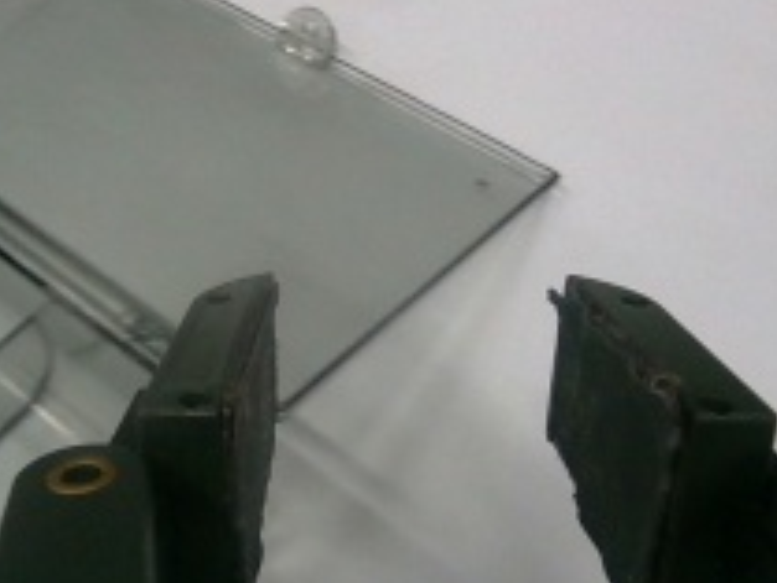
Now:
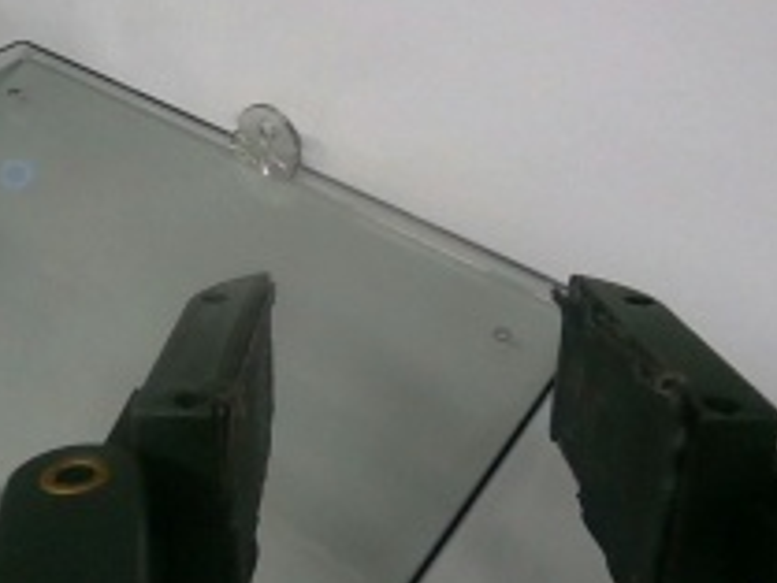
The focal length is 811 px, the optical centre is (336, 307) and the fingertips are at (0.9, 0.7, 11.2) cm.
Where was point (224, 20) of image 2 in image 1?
out of view
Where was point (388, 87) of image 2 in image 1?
[411, 11]
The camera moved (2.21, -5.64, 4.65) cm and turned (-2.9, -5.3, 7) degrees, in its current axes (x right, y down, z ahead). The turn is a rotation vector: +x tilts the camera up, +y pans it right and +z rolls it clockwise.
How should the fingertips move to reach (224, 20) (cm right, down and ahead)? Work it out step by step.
Match in image 1: out of view, so can't triangulate
Estimated depth ≈ 23.5 cm
Right of the camera = (x − centre x) × depth ÷ focal length = (224 − 336) × 23.5 ÷ 811 = -3.2 cm
Down from the camera = (y − centre y) × depth ÷ focal length = (20 − 307) × 23.5 ÷ 811 = -8.3 cm
Offset = (right, down, depth) − fingertips = (-3.2, -8.3, 23.5) − (0.9, 0.7, 11.2) = (-4.1, -9.0, 12.3) cm
Between the fingers? no
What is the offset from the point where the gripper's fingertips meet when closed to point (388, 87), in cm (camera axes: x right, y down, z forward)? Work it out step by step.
Match in image 1: (411, 11)
Lens distortion: small
Without the rotation = (411, 11) rotated by (2.9, 5.3, -7) degrees = (449, -52)
Disparity in y = -52 − 87 = -139 px
Pixels from centre = -52 − 307 = -359 px
Depth = (focal length × move down − pixels from centre × move ahead) ÷ disparity = (811 × (-5.64) − (-359) × 4.65) ÷ (-139) = (-4574.04 − (-1669.35)) ÷ (-139) = -2904.69 ÷ (-139) = 20.9 cm
Right of the camera = (x − centre x) × depth ÷ focal length = (388 − 336) × 20.9 ÷ 811 = 1.3 cm
Down from the camera = (y − centre y) × depth ÷ focal length = (87 − 307) × 20.9 ÷ 811 = -5.7 cm
Offset = (right, down, depth) − fingertips = (1.3, -5.7, 20.9) − (0.9, 0.7, 11.2) = (0.4, -6.4, 9.7) cm
Between the fingers? no
